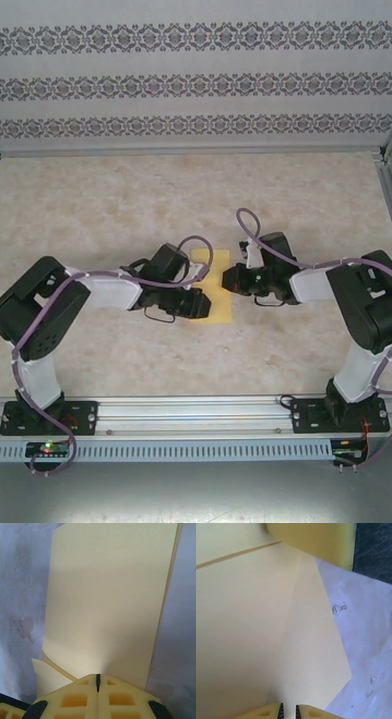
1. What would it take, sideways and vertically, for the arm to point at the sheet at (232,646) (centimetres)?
left: 2.4 / up: 3.6
